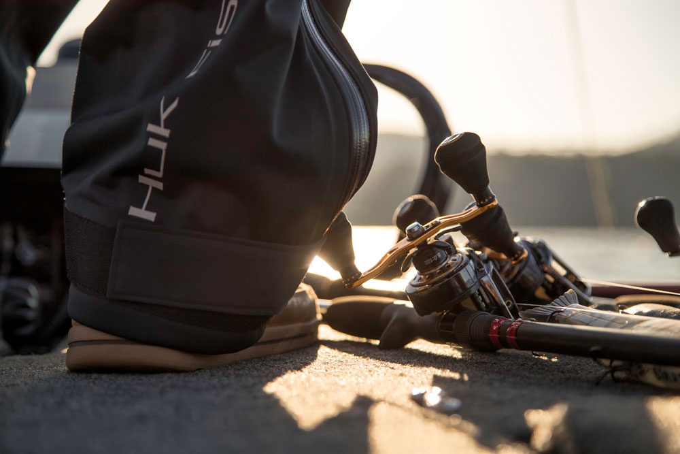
Is the velcro strap on pants @ (x=185, y=267)'s width bigger than 0.2 m? (Y/N)

N

Give me the range from the camera to the velcro strap on pants @ (x=185, y=267). In meters, please. Leave out the unit.

0.631

